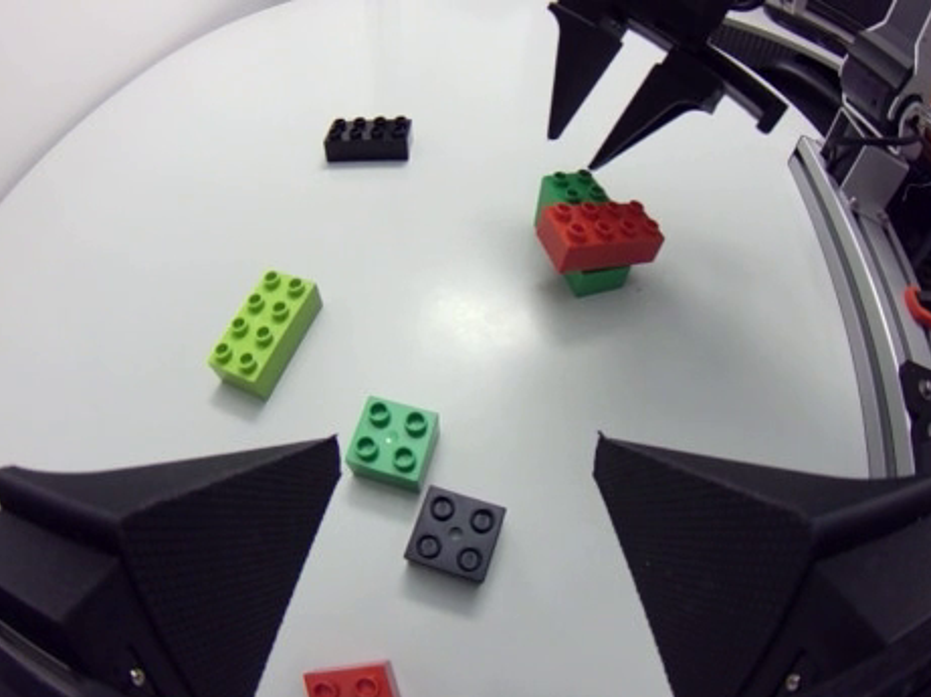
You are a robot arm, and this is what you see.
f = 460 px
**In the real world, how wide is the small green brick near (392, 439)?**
0.033 m

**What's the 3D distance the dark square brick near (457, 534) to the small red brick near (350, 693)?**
0.076 m

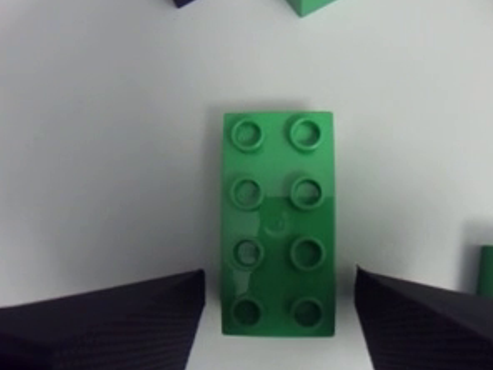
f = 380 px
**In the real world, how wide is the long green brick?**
0.031 m

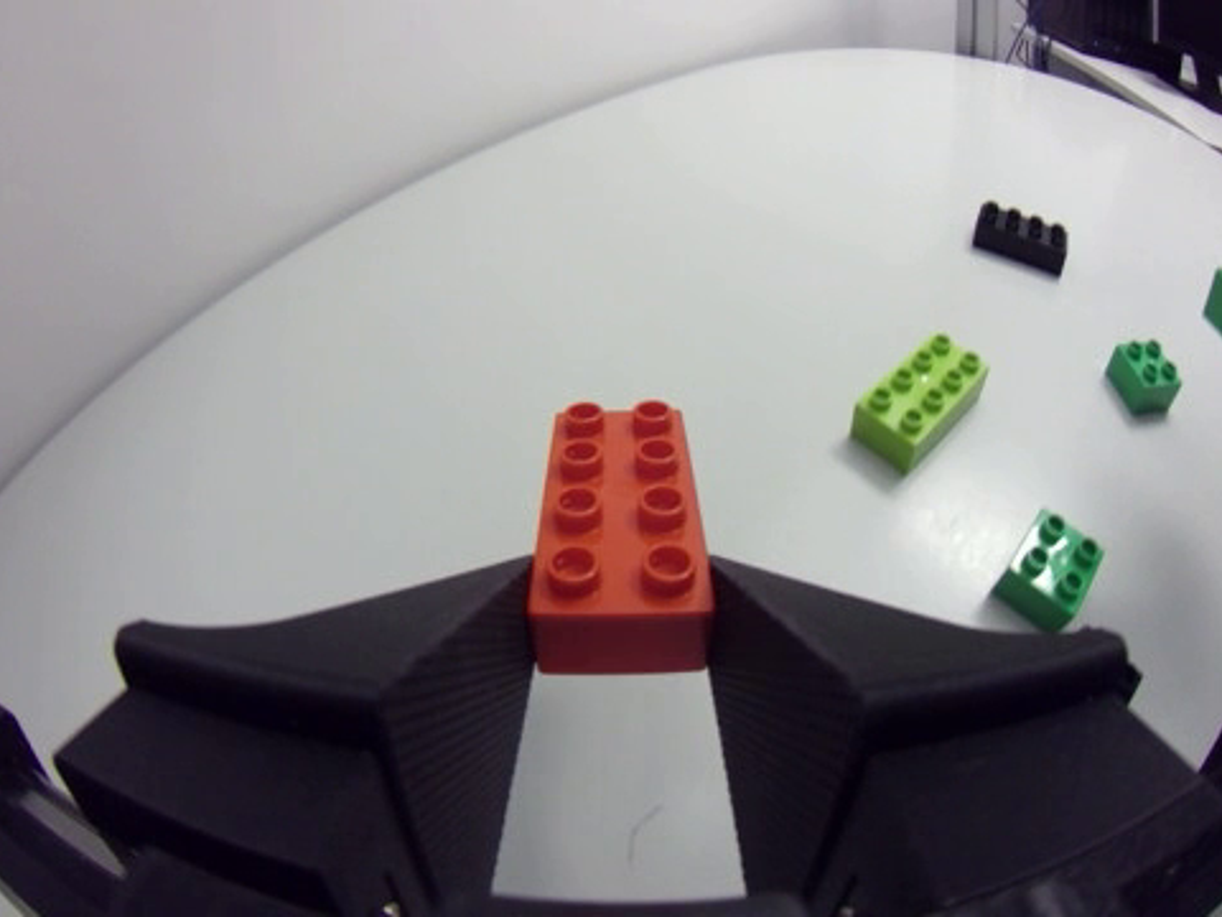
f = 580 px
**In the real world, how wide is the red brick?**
0.031 m

